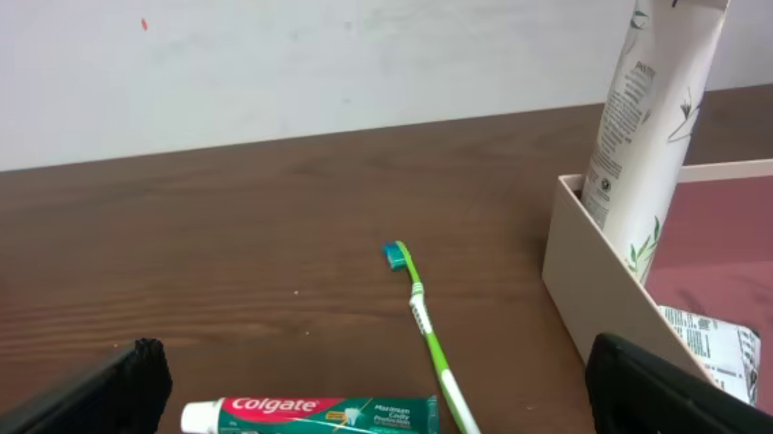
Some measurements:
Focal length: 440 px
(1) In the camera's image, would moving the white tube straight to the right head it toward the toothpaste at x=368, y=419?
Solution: no
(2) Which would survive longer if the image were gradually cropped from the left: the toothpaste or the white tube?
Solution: the white tube
